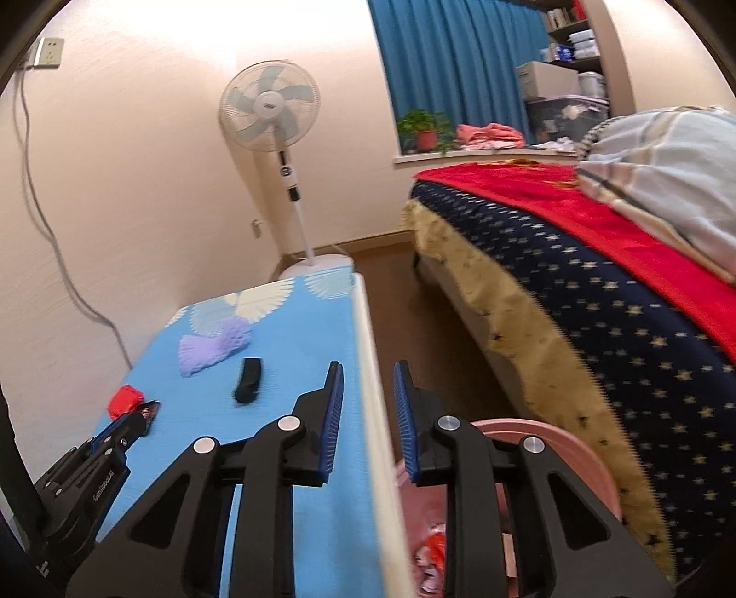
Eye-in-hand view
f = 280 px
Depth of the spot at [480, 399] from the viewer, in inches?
It's about 26.3 inches away.
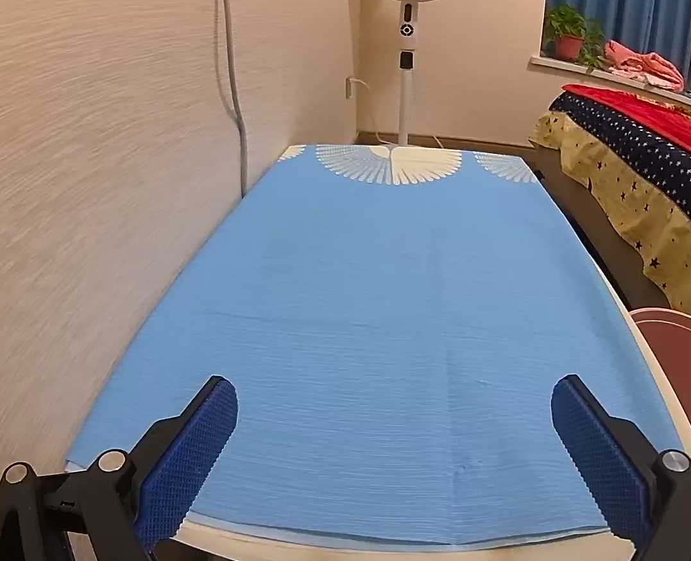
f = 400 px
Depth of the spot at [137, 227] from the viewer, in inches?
It's about 12.9 inches away.
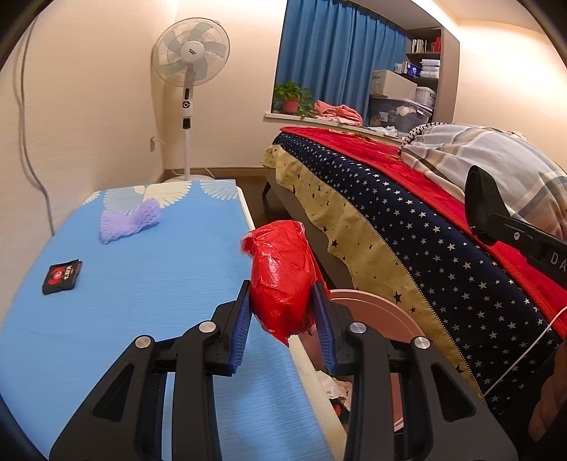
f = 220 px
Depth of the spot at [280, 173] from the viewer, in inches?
It's about 35.8 inches away.
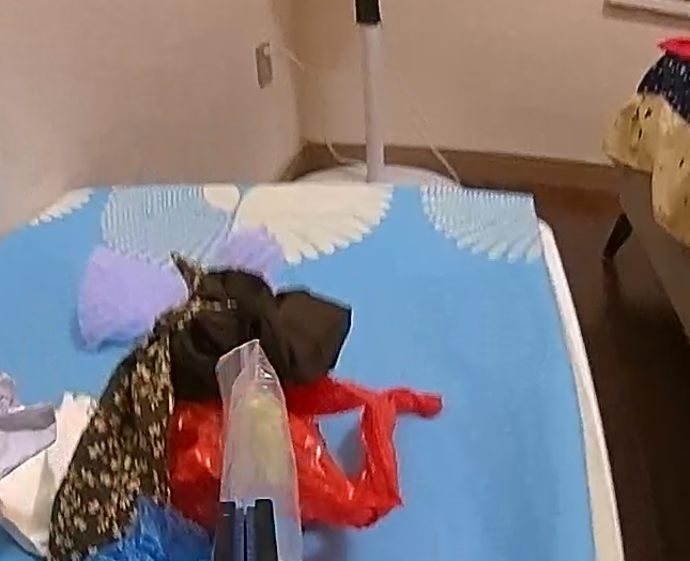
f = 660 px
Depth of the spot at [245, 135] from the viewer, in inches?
It's about 48.3 inches away.
